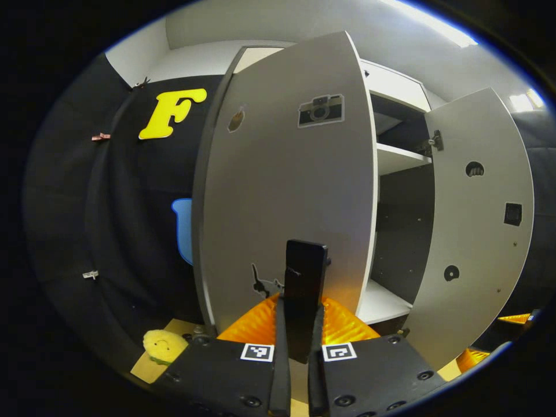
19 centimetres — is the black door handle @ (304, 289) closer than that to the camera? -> yep
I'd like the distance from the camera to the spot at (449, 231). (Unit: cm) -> 26.3
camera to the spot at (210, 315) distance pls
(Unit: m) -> 0.285
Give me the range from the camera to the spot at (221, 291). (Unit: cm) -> 25.1
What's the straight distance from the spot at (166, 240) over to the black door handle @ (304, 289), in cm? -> 70.3
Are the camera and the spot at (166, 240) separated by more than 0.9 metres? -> nope
